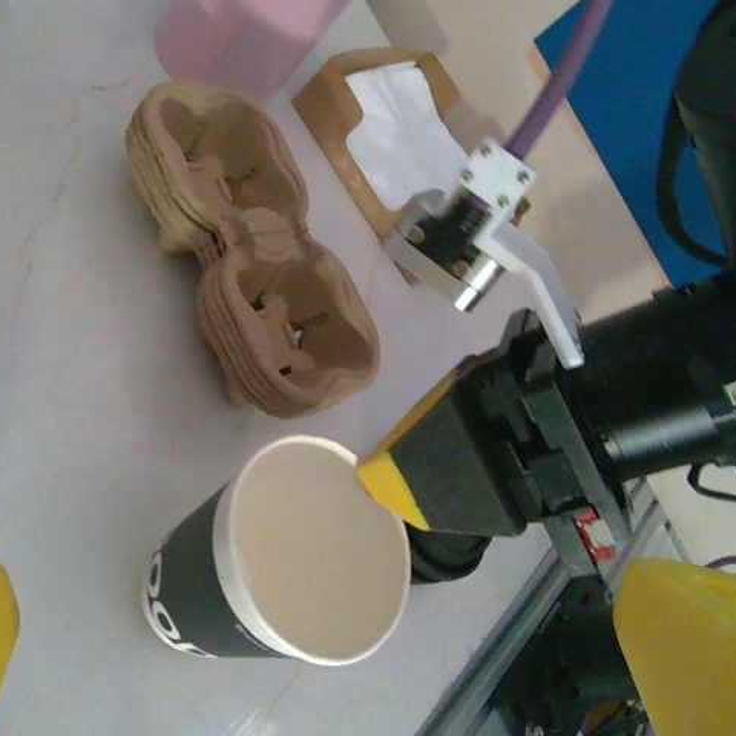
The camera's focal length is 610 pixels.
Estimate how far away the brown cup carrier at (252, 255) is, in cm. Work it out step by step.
Actual size: about 20.9 cm
Edges: (174, 83), (322, 406)
Size in the image = sqrt((322 - 174)^2 + (406 - 83)^2) = 355 px
Depth = focal length * actual size / size in the image = 610 * 20.9 / 355 = 35.9 cm
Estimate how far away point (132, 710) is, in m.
0.277
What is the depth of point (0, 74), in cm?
36.6
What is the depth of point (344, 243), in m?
0.518
